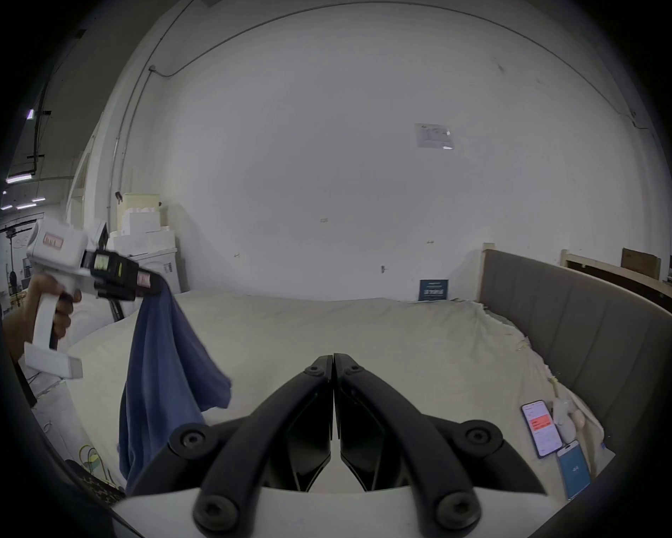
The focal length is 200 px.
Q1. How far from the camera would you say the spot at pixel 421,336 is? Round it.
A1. That's 68 cm.

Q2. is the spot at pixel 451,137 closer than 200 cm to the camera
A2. Yes.

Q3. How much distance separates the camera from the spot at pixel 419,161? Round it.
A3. Roughly 96 cm.

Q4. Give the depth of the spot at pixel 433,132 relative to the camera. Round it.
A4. Around 90 cm.

